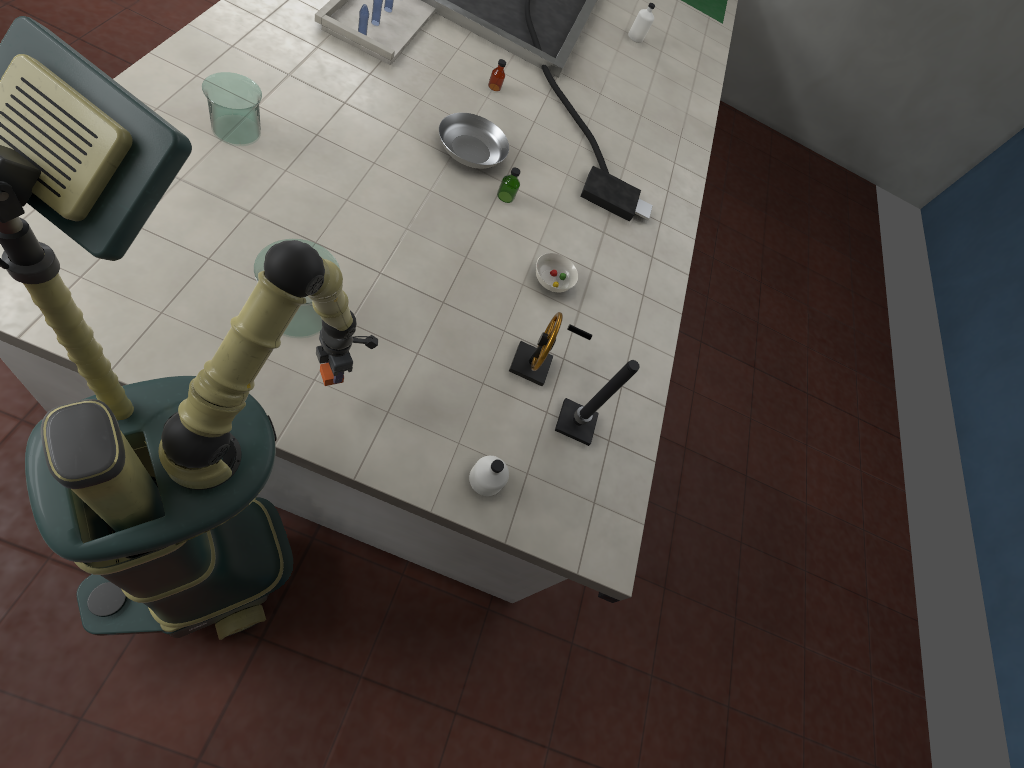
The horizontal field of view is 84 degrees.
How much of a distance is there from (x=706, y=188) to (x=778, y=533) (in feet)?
8.383

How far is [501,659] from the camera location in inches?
88.72

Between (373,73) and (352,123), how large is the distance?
32.4 centimetres

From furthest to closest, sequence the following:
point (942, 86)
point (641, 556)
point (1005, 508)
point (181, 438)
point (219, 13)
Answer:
point (942, 86), point (1005, 508), point (641, 556), point (219, 13), point (181, 438)

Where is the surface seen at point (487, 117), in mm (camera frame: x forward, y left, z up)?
(2371, 102, 1108)

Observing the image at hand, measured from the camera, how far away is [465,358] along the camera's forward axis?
1784 mm

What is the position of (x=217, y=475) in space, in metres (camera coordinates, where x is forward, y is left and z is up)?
(1.117, 0.577, -0.179)

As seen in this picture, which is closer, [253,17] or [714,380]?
[253,17]

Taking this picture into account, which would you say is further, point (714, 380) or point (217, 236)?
point (714, 380)

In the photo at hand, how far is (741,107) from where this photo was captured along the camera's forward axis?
490.1cm

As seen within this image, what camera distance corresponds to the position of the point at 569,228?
2.214m

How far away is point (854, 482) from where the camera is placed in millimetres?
3310

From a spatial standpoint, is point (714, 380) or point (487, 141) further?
point (714, 380)

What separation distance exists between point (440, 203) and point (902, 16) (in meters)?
4.172

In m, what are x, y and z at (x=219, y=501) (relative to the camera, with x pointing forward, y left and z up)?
(1.154, 0.592, -0.238)

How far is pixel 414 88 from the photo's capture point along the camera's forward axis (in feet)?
7.574

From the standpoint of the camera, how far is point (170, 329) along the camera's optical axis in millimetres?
1529

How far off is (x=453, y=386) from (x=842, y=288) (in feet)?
11.962

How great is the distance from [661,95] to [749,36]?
2.293 metres

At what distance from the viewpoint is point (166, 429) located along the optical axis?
41.35 inches

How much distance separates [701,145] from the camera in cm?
279.6

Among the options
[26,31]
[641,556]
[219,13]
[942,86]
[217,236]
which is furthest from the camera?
[942,86]

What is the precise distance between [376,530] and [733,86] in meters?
4.692
